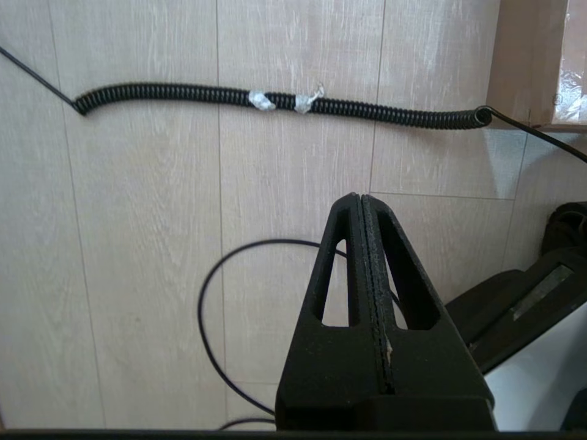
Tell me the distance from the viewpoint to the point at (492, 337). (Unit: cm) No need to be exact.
It's 35 cm away.

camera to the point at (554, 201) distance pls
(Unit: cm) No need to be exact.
Maybe 47 cm.

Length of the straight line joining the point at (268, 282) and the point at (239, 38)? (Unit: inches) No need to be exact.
It's about 11 in.

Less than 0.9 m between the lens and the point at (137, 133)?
yes

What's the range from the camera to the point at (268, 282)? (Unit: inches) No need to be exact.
That's 21 in.

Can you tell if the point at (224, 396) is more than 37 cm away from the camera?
yes

